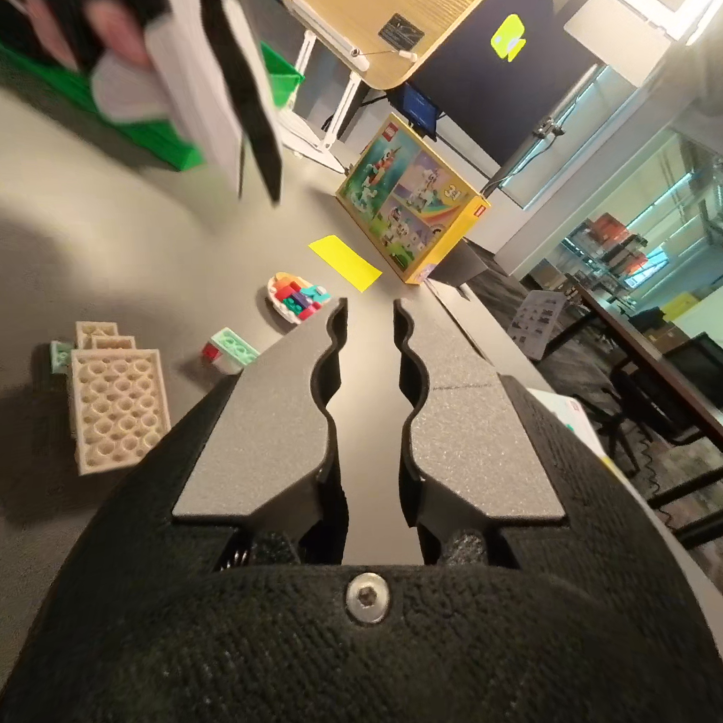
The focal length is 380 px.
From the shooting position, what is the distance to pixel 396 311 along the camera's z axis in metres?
0.127

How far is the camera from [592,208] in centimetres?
465.1

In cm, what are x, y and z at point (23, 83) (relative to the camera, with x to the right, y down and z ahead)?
(-26.1, -21.7, 28.7)

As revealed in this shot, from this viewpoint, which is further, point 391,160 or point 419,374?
point 391,160

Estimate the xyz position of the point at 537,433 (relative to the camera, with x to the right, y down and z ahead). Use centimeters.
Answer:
(3.7, 1.4, 7.9)

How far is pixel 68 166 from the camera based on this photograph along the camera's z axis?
0.258 m

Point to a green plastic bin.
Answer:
[135,129]

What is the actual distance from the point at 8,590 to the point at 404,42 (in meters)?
0.695

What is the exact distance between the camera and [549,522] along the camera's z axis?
6.4cm

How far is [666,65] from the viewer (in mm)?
3806

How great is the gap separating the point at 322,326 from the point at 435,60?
1957 millimetres

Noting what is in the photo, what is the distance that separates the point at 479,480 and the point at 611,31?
35.97 inches

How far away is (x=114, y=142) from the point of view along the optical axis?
30.9cm

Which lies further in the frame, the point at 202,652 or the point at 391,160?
the point at 391,160

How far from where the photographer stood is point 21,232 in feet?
0.667

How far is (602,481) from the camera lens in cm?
7.0

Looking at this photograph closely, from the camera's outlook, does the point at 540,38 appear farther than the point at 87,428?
Yes

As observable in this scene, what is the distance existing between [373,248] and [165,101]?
1.272 ft
